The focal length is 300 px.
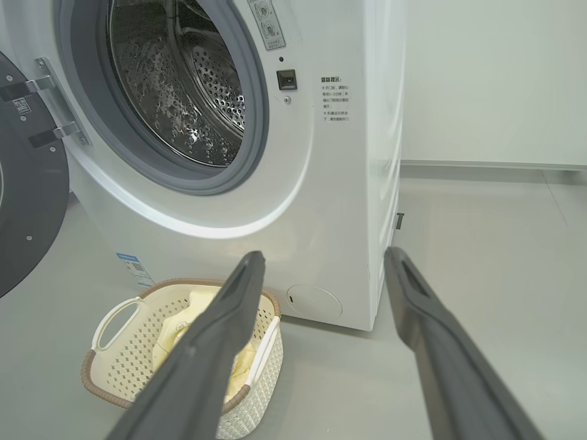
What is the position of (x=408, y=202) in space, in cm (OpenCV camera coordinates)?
(35.2, -5.4, 91.1)

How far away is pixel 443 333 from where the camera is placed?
7.2 cm

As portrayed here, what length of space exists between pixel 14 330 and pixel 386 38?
1007mm

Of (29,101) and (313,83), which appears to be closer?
(313,83)

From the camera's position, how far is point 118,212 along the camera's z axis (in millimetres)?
607

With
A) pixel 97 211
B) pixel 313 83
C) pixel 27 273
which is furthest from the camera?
pixel 97 211

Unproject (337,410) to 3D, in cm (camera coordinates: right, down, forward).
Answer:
(7.0, 30.5, 48.0)

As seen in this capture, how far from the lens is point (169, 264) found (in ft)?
2.157

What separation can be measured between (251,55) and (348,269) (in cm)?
31.8

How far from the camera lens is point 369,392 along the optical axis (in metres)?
0.491

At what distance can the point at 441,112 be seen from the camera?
0.857m

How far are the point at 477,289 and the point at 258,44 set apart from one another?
0.613 m

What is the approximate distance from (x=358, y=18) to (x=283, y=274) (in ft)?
1.294

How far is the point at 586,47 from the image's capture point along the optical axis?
0.653m

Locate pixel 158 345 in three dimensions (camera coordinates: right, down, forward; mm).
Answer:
(-238, 222, 562)

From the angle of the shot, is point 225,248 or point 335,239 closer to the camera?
point 335,239

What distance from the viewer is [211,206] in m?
0.531

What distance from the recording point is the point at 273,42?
326 mm

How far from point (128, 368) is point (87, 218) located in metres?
0.832

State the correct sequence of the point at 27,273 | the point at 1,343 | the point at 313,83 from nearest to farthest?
the point at 313,83 → the point at 27,273 → the point at 1,343

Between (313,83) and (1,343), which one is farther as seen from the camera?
(1,343)

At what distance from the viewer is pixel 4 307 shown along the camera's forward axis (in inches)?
33.24

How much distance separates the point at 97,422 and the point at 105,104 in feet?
1.746
